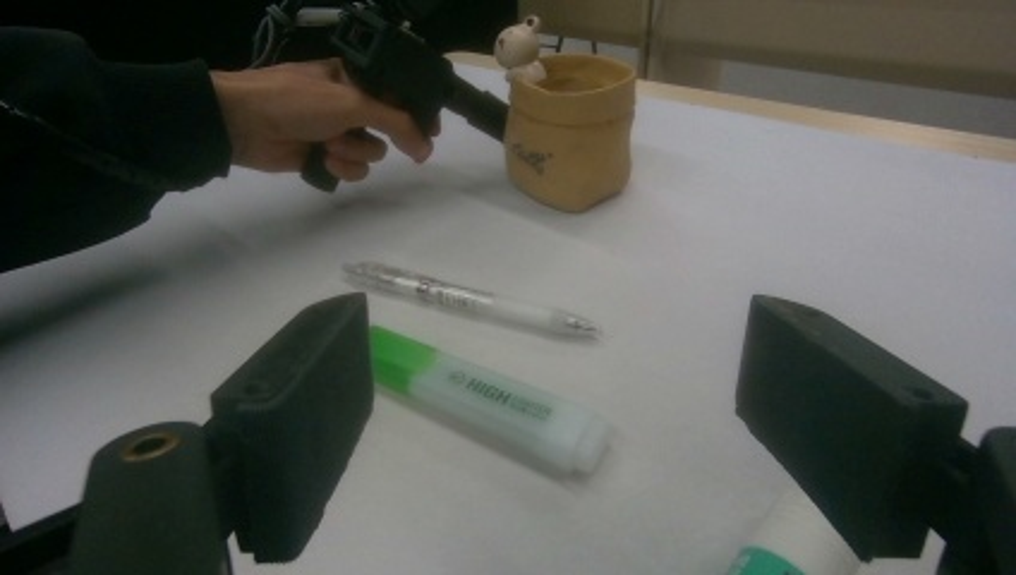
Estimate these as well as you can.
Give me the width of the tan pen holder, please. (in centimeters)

7.5 centimeters

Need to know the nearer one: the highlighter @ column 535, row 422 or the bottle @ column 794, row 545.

The bottle

